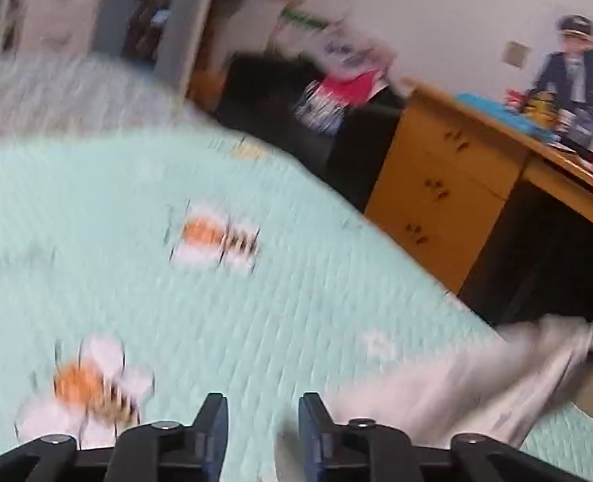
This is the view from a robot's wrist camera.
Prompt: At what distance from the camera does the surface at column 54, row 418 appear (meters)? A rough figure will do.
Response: roughly 0.35 metres

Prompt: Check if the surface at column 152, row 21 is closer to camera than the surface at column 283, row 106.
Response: no

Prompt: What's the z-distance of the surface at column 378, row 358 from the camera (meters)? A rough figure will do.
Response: roughly 0.56 metres

